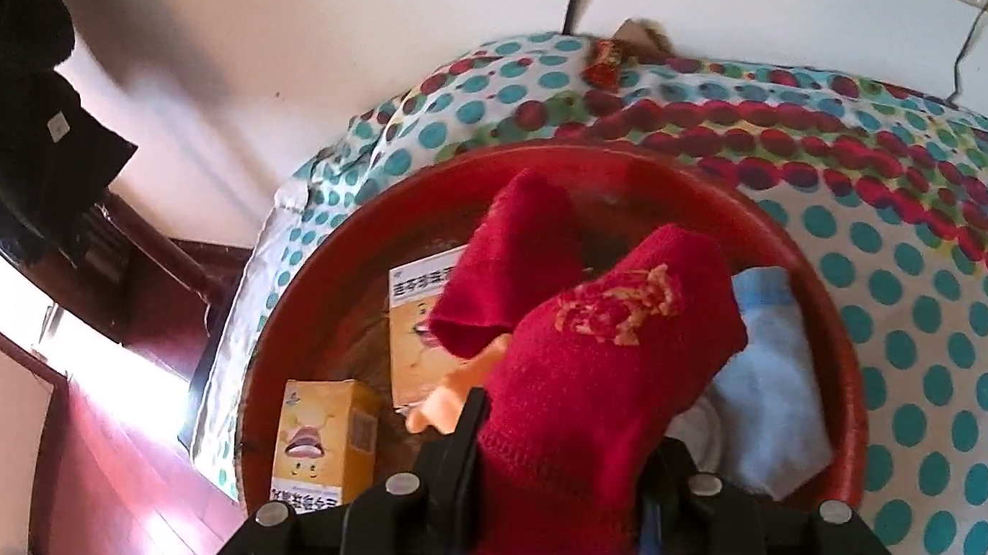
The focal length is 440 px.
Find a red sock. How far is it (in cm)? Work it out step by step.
Position in the image: (600, 368)
Edge pixels: (494, 372), (657, 443)
Apparent span = √((657 - 494)² + (443 - 372)²) = 178 px
True span ≈ 3.7 cm
Distance from the camera = focal length · true span / apparent span = 440 · 3.7 / 178 = 9.1 cm
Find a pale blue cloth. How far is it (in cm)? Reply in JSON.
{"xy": [768, 403], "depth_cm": 15.7}
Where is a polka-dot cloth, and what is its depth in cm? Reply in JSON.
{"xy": [928, 218], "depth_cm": 22.3}
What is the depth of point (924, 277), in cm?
20.4
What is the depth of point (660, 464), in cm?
8.3
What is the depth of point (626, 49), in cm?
35.2
